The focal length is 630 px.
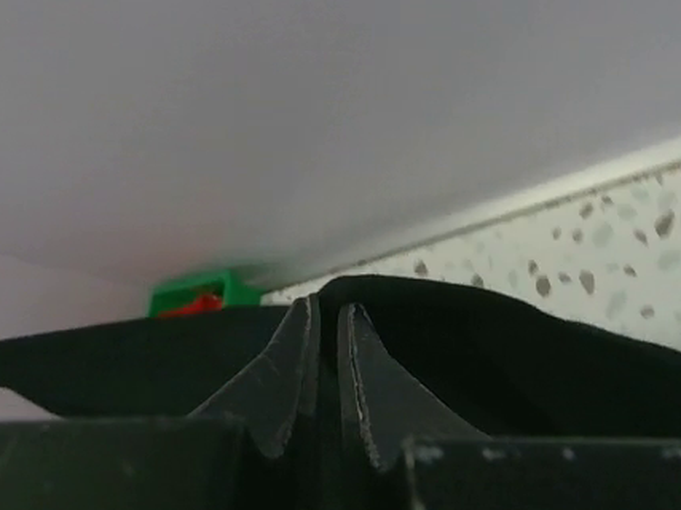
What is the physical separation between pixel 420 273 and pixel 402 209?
2.73 inches

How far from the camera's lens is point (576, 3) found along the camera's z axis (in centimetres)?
36.9

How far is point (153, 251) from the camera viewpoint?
2.712ft

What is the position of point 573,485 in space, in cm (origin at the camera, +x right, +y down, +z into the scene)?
(1.2, 1.2, 3.2)

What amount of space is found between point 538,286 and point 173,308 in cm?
60.9

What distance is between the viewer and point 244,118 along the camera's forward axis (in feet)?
1.661

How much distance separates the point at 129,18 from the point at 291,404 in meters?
0.384

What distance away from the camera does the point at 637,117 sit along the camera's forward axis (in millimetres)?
475

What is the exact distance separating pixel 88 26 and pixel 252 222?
332mm

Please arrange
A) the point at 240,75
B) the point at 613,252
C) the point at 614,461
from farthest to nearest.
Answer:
1. the point at 613,252
2. the point at 240,75
3. the point at 614,461

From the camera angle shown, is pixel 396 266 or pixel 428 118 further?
pixel 396 266

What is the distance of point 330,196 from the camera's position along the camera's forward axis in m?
0.639

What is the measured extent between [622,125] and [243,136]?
1.009 feet

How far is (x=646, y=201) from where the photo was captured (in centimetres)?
49.6

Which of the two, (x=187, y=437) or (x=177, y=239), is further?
(x=177, y=239)

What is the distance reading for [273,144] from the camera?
0.544m

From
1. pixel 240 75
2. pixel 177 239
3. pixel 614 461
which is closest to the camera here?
pixel 614 461

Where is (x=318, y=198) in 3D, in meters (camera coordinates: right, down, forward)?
(-0.023, -0.058, 0.646)

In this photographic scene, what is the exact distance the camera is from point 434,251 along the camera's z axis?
65.5 centimetres

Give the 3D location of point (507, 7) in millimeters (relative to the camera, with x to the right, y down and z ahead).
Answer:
(101, -150, 375)

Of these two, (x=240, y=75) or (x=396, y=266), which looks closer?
(x=240, y=75)

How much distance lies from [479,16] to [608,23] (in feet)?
0.262

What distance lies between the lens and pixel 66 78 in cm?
46.8
